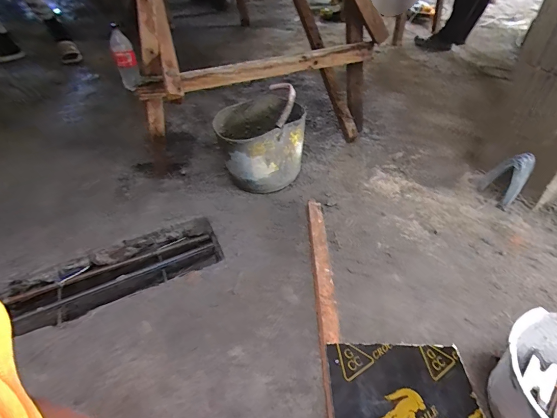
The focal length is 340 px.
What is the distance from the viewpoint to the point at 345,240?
1026 millimetres

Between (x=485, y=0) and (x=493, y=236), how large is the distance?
6.316 feet

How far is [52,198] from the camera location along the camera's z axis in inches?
43.18

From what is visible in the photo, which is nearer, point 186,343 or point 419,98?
point 186,343

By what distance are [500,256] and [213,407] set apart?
0.879 metres

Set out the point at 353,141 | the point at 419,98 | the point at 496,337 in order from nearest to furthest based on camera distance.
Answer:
the point at 496,337 → the point at 353,141 → the point at 419,98

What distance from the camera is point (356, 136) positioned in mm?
1423

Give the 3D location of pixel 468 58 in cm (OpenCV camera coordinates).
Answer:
(123.4, -97.8, 207.1)

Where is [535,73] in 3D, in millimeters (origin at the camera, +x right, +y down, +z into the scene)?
(790, -417, 958)

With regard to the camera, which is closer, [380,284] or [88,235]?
[380,284]

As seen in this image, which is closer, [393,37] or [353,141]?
[353,141]

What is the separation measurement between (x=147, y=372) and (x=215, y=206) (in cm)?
54.1

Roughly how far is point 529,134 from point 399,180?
43.9 cm

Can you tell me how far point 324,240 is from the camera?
991mm

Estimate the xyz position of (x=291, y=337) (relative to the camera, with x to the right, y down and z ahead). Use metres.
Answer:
(0.033, 0.308, 0.806)

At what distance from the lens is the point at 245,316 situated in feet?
2.779

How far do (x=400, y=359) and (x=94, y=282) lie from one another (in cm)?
86.3

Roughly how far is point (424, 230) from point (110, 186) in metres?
1.058

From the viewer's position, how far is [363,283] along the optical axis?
3.020 feet

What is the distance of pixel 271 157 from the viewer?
1.091 meters

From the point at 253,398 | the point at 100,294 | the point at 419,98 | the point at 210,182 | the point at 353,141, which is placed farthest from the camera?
the point at 419,98

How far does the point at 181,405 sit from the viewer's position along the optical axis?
0.718 meters

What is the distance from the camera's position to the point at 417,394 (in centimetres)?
67.4
